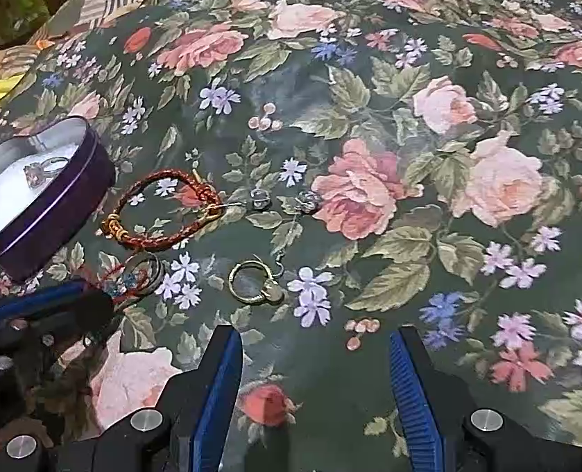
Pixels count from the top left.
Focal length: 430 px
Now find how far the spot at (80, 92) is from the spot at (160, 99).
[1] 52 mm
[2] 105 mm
2
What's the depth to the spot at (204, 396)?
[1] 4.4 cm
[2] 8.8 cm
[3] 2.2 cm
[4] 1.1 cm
2
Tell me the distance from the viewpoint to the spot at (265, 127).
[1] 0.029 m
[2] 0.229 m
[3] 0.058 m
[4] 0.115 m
2
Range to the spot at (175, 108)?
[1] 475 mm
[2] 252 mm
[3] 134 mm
2
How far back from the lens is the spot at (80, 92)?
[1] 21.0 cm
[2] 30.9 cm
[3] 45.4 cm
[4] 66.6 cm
2
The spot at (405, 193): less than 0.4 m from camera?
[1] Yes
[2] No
1
